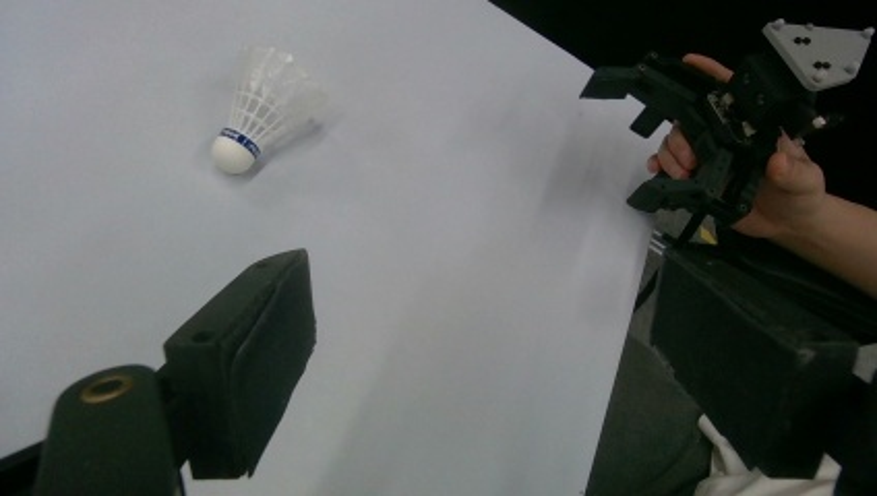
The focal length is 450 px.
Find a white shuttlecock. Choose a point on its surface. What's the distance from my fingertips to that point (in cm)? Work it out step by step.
Where the fingertips would meet: at (477, 277), depth ≈ 11.4 cm
White shuttlecock: at (278, 96), depth ≈ 28.5 cm
Ahead = object depth - fingertip depth = 28.5 - 11.4 = 17.1 cm
Right of the fingertips ≈ -11.2 cm
Down from the fingertips ≈ -10.4 cm
Distance = sqrt(ahead^2 + right^2 + down^2) = sqrt(17.1^2 + (-11.2)^2 + (-10.4)^2) = 22.9 cm
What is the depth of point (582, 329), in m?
0.335
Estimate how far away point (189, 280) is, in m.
0.254
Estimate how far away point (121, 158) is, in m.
0.271
